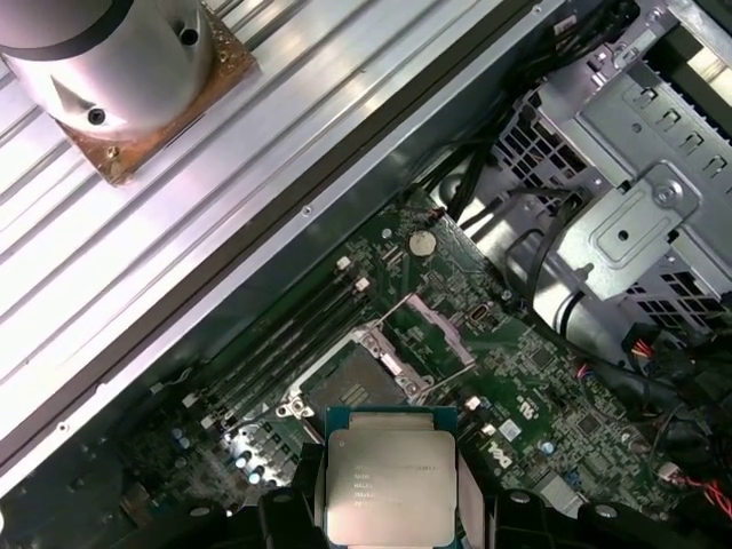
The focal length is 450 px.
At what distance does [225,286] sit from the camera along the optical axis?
192 mm

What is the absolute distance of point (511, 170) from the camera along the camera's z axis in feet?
1.158

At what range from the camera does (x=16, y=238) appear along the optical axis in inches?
14.52

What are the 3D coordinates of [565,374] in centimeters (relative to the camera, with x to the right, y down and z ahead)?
(14.8, 7.0, 33.4)

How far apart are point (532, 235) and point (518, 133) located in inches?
3.37

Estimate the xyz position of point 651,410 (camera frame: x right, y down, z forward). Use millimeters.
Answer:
(211, 96, 331)

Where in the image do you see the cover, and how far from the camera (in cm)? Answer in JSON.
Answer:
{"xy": [434, 334], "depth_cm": 33.7}

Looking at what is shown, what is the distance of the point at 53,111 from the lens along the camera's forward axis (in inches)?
13.25

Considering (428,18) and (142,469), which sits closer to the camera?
(142,469)

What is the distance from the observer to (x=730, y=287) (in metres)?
0.257

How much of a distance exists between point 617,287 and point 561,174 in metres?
0.087

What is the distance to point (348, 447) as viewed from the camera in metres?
0.144

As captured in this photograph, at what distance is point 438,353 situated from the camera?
13.23 inches

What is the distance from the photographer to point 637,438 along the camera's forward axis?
328 millimetres

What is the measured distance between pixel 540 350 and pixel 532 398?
3.6cm

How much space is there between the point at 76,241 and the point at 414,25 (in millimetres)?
335

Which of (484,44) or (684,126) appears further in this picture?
(684,126)
